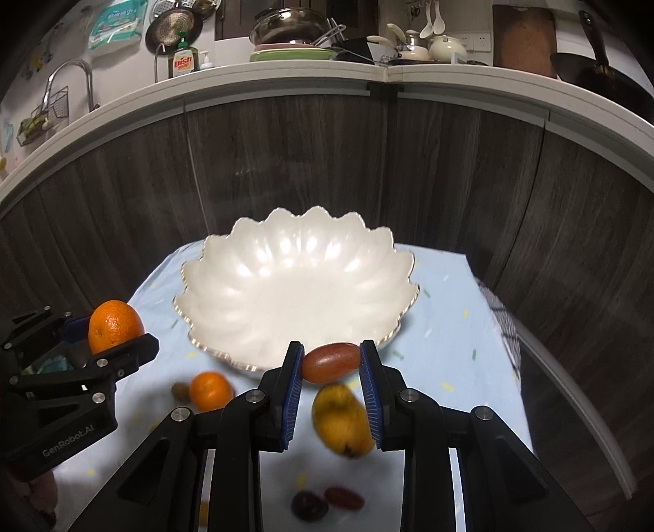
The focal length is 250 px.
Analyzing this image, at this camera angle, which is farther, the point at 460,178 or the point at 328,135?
the point at 328,135

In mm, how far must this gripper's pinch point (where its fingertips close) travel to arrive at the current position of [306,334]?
156

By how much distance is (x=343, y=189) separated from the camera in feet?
1.895

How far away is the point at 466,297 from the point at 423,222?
0.250 m

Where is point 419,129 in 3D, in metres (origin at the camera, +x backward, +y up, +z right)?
(-0.423, 0.310, 0.180)

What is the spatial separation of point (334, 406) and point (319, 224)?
0.273 m

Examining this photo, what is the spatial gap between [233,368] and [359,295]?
0.181 meters

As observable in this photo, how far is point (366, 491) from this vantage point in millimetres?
154

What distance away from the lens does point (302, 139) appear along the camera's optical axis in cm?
46.3

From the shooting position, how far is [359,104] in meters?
0.455

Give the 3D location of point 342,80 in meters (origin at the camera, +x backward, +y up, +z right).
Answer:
(-0.400, 0.419, 0.024)

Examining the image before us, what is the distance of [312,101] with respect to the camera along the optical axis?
16.41 inches

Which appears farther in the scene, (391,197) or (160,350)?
(391,197)

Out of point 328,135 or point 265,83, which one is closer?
point 265,83

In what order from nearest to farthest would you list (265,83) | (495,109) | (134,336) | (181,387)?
1. (134,336)
2. (181,387)
3. (495,109)
4. (265,83)

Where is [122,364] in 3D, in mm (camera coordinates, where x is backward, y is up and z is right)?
(-96, -45, -112)

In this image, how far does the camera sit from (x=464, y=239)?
16.52 inches

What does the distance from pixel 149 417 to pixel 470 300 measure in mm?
426

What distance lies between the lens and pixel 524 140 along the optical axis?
0.236 meters

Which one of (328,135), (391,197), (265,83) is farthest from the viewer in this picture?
(391,197)

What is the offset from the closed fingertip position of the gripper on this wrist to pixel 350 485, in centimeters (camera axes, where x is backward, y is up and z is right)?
(-3.0, -13.3, 1.5)

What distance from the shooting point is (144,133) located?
12.15 inches

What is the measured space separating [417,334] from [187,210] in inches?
18.88

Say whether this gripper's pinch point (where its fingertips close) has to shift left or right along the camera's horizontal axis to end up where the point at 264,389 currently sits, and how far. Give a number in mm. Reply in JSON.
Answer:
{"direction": "left", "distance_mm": 24}

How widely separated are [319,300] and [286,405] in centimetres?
25.1

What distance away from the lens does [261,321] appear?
0.968 ft

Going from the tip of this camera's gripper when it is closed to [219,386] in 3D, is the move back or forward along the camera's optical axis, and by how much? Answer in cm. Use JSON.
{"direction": "forward", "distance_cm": 7.4}
